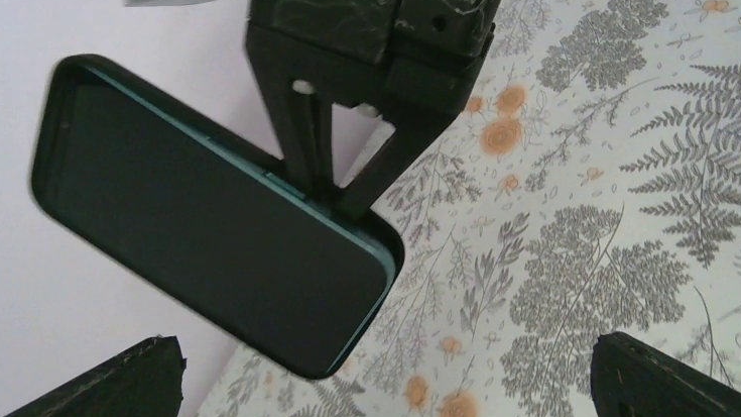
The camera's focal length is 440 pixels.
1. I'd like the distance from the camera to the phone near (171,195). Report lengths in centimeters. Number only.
16.7
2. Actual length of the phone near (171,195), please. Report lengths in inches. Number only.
5.8
